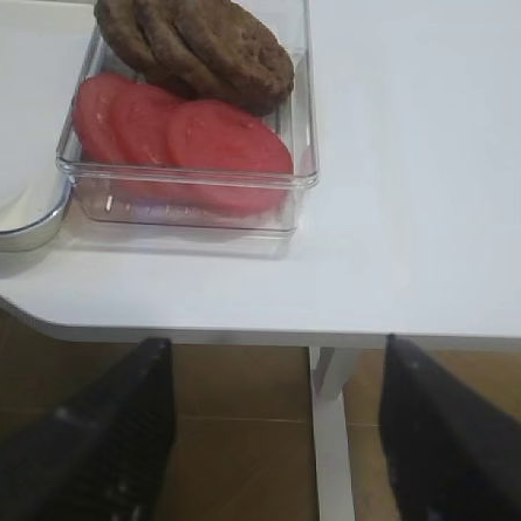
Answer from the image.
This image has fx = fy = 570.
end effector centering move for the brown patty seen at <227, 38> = 3.2 cm to the left, 6.7 cm up
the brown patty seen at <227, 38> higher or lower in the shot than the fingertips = higher
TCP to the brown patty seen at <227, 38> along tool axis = 28.4 cm
